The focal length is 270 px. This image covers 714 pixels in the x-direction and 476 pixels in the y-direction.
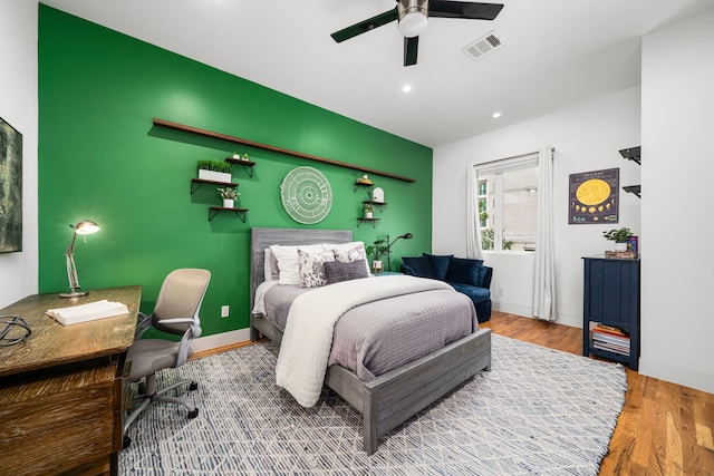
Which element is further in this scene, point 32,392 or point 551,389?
point 551,389

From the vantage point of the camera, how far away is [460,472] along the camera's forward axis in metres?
1.39

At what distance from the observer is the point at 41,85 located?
6.90ft

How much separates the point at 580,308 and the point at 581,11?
3.27 m

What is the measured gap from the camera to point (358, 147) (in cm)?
414

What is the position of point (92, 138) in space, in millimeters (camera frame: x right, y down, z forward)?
(-2233, -837, 2285)

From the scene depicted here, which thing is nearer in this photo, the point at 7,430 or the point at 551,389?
the point at 7,430

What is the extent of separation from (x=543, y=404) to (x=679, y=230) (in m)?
1.82

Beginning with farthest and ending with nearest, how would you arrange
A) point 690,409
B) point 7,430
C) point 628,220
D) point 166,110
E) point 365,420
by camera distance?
point 628,220, point 166,110, point 690,409, point 365,420, point 7,430

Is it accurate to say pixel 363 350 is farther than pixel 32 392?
Yes

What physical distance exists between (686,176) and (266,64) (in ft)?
12.7

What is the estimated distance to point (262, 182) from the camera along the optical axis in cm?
319

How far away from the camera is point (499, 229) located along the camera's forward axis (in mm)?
4461

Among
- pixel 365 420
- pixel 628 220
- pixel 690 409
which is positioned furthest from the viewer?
pixel 628 220

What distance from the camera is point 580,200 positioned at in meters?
3.57

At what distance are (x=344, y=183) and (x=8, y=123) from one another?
302 cm

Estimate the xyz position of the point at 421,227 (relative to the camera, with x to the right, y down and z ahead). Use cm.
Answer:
(121, -19, 510)

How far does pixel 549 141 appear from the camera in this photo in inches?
151

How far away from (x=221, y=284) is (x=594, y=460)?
124 inches

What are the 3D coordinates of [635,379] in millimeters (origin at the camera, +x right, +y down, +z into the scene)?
(2346, 1194, 2285)

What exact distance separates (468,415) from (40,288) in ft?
10.9

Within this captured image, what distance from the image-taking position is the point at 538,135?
3.95m

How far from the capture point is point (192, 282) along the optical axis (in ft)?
6.53
